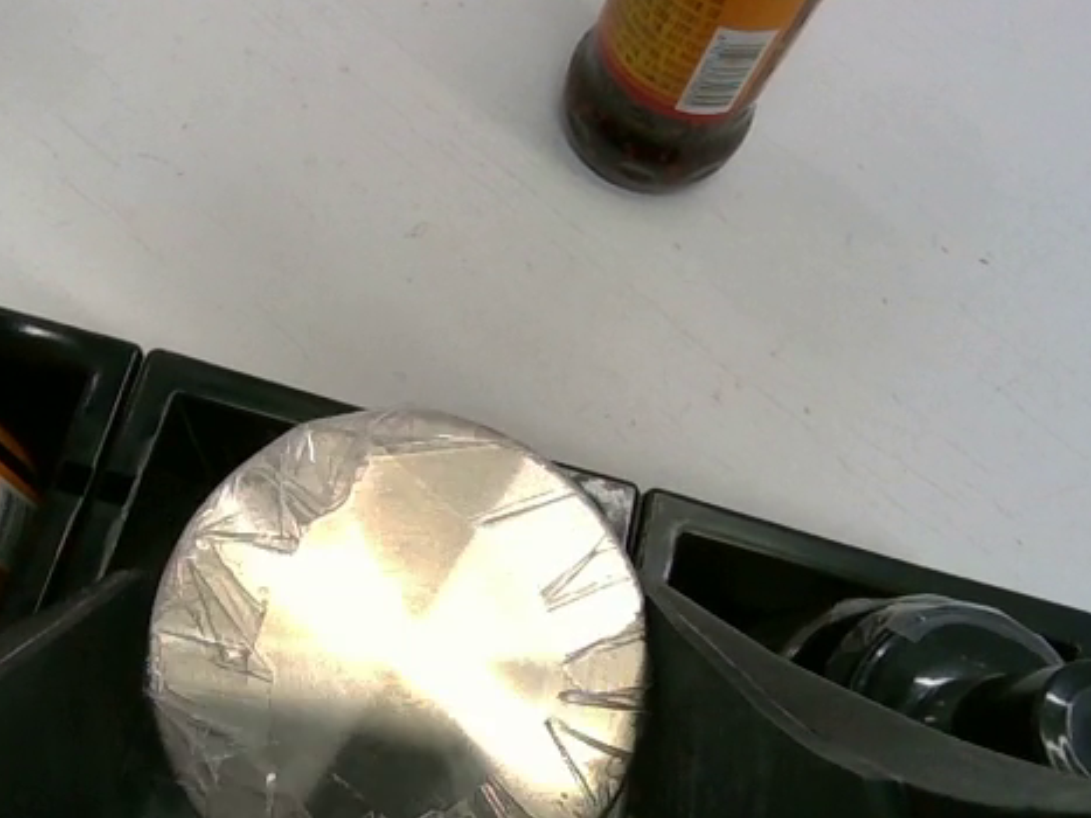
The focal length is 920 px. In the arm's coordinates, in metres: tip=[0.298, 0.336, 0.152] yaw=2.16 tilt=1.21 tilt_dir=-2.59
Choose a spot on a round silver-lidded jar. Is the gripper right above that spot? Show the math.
Round silver-lidded jar: at (393, 660)
Going straight down, the gripper lands at: (382, 599)
Error right in the picture ≈ 0.001 m
Error up in the picture ≈ -0.014 m
Picture right, in the arm's axes = (cos(yaw), sin(yaw)) = (cos(2.16), sin(2.16)) = (-0.556, 0.831)
Picture up, in the arm's axes = (-sin(yaw), cos(yaw)) = (-0.831, -0.556)
Move = error right × picture right + error up × picture up = 0.001 × (-0.556, 0.831) + (-0.014) × (-0.831, -0.556) = (0.011, 0.009) m
Goal = tip + move = (0.298, 0.336) + (0.011, 0.009) = (0.309, 0.345) m
Length of the move = √(0.011² + 0.009²) = 0.014 m
Lined up (within 0.02 m)? 0.014 < 0.02, so yes
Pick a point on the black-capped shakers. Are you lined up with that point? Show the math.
Black-capped shakers: at (923, 648)
Going straight down, the gripper lands at: (382, 599)
Error right in the picture ≈ 0.105 m
Error up in the picture ≈ -0.004 m
Picture right, in the arm's axes = (cos(yaw), sin(yaw)) = (cos(2.16), sin(2.16)) = (-0.556, 0.831)
Picture up, in the arm's axes = (-sin(yaw), cos(yaw)) = (-0.831, -0.556)
Move = error right × picture right + error up × picture up = 0.105 × (-0.556, 0.831) + (-0.004) × (-0.831, -0.556) = (-0.055, 0.089) m
Goal = tip + move = (0.298, 0.336) + (-0.055, 0.089) = (0.243, 0.425) m
Length of the move = √((-0.055)² + 0.089²) = 0.105 m
Lined up (within 0.02 m)? 0.105 ≥ 0.02, so no
